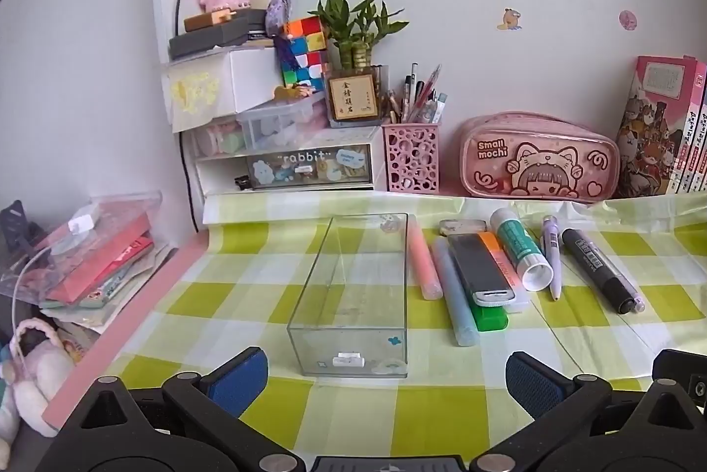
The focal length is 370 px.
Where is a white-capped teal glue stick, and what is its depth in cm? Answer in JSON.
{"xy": [520, 246], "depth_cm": 31.1}
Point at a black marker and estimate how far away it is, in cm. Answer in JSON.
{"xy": [594, 267], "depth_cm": 29.9}
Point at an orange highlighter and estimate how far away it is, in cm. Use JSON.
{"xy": [520, 302], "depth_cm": 27.1}
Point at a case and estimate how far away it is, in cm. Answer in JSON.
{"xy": [517, 155], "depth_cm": 41.9}
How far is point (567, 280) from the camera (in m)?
0.31
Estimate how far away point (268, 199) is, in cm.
37.8
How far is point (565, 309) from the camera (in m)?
0.28
